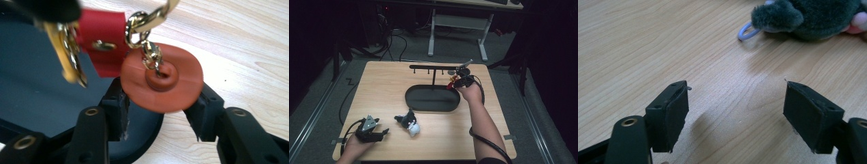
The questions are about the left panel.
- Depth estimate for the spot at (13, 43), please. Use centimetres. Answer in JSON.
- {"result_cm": 20.4}
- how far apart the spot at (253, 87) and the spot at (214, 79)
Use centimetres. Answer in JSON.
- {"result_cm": 5.4}
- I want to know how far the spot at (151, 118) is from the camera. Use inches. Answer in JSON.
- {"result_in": 7.6}
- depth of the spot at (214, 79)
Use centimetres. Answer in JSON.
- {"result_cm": 20.5}
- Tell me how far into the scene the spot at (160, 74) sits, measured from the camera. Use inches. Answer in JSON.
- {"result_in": 3.0}
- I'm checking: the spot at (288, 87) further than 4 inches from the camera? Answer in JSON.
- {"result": true}
